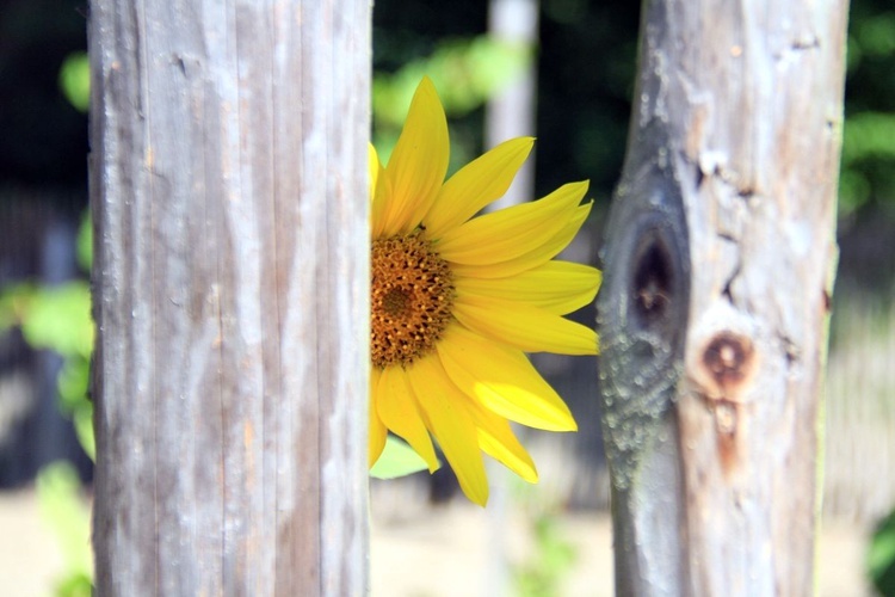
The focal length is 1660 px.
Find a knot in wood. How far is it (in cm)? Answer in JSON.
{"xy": [728, 361], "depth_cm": 53.6}
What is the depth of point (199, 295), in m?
0.439
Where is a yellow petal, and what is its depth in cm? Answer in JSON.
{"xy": [417, 162], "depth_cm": 48.2}
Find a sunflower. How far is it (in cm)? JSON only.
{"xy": [469, 301], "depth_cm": 50.1}
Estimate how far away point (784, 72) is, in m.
0.523
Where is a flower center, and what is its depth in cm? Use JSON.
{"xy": [407, 299], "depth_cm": 50.4}
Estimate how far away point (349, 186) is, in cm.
45.2
